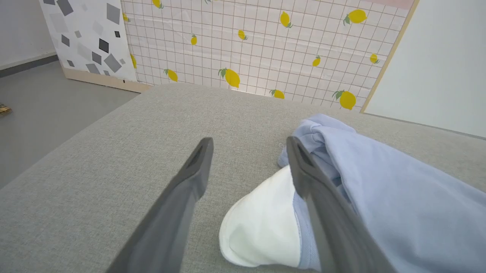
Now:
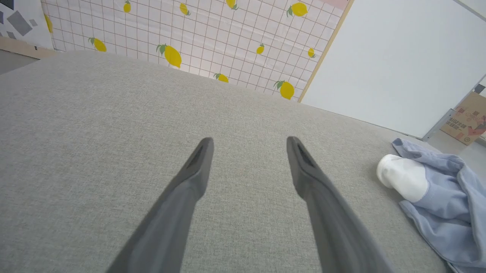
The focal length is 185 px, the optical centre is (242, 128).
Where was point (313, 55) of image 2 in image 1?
[377, 61]
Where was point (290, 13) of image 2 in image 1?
[347, 22]
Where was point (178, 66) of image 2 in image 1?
[237, 87]
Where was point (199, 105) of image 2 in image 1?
[274, 126]
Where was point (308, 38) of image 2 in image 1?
[369, 43]
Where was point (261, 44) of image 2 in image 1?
[317, 57]
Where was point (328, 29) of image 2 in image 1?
[392, 31]
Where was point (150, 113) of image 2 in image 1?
[235, 136]
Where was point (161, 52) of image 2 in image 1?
[222, 75]
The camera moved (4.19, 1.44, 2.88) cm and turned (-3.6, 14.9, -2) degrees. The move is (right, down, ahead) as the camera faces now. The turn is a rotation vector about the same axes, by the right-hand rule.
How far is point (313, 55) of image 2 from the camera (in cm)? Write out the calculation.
Match in image 1: (377, 61)
Lens distortion: small
With the camera's turn undone = (377, 61) rotated by (3.6, -14.9, 2) degrees = (318, 61)
Disparity in y = 61 − 55 = 6 px, too small to triangulate
Depth ≈ 86.6 cm
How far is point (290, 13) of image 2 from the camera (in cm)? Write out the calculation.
Match in image 1: (347, 22)
Lens distortion: small
With the camera's turn undone = (347, 22) rotated by (3.6, -14.9, 2) degrees = (296, 21)
Disparity in y = 21 − 13 = 8 px, too small to triangulate
Depth ≈ 76.8 cm
